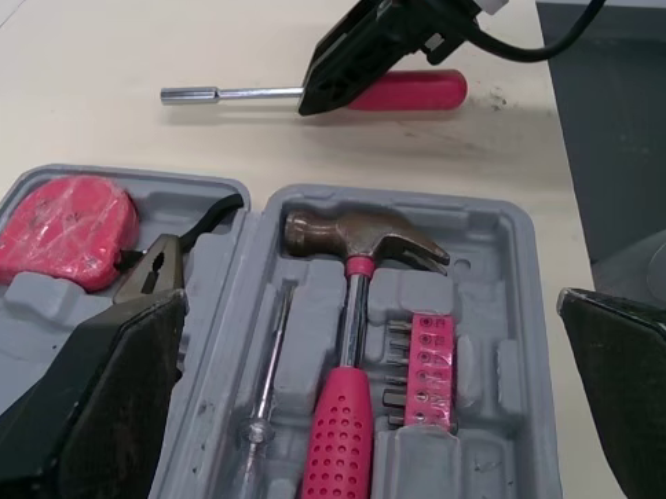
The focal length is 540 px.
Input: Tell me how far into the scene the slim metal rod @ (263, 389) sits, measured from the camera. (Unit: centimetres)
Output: roughly 19.9 centimetres
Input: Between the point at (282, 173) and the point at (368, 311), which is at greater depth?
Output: the point at (282, 173)
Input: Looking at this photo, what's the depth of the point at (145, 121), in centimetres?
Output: roughly 32.6 centimetres
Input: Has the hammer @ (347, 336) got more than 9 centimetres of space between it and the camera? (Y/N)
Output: Y
